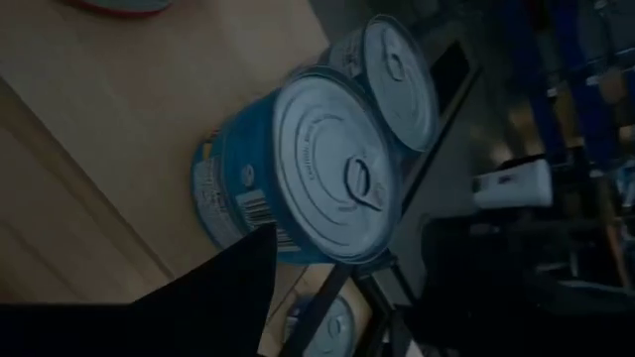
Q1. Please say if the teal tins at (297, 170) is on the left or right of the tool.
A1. Left.

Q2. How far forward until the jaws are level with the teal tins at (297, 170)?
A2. About 0.8 in.

